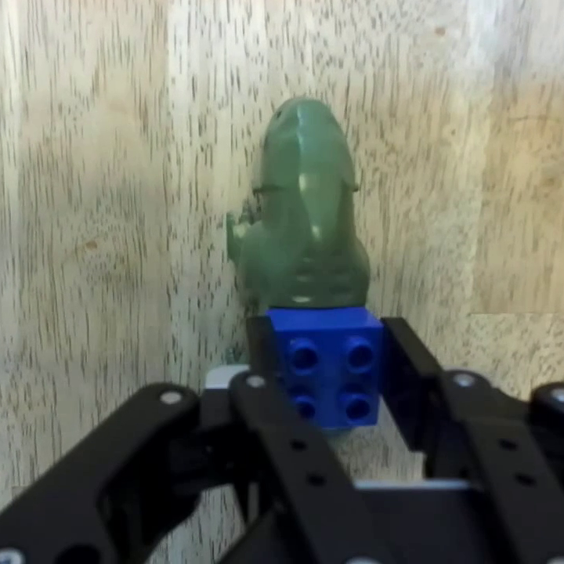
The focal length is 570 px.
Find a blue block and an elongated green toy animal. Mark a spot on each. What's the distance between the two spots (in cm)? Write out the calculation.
Blue block: at (330, 353), depth ≈ 16.1 cm
Elongated green toy animal: at (295, 251), depth ≈ 18.0 cm
Difference in the image plane ≈ 3.1 cm
Depth difference = 18.0 - 16.1 = 1.9 cm
Straight-line distance = sqrt(difference in the image plane^2 + depth difference^2) = sqrt(3.1^2 + 1.9^2) = 3.6 cm
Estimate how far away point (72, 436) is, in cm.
23.7
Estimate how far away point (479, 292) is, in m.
0.247
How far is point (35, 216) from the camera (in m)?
0.218
